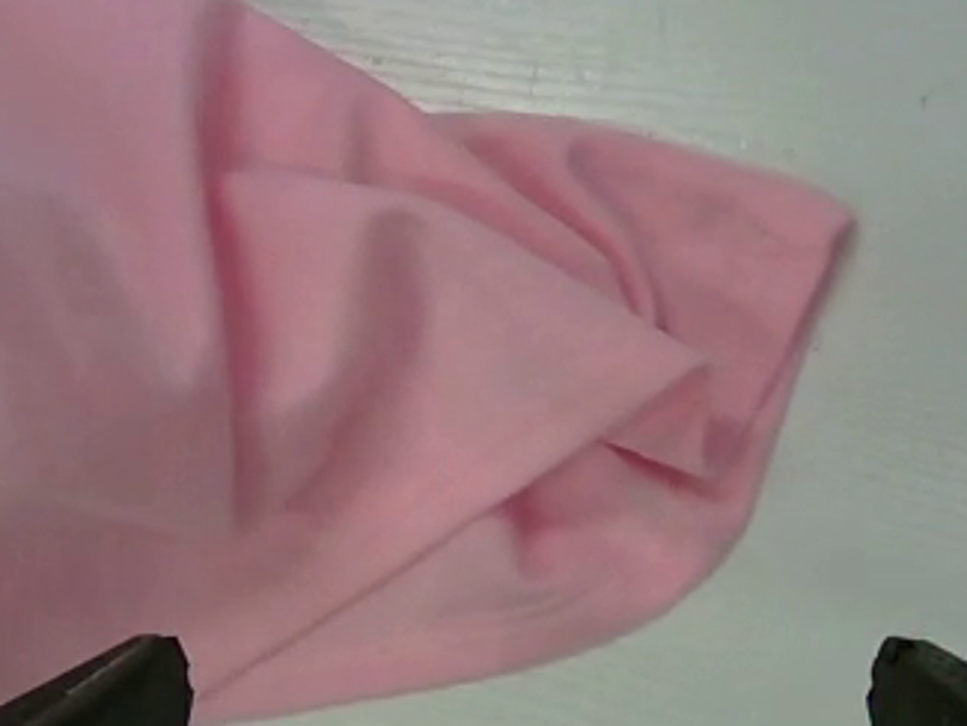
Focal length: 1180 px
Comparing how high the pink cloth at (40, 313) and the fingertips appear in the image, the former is higher.
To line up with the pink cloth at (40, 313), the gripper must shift left.
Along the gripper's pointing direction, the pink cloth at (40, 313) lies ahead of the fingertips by 156 mm.
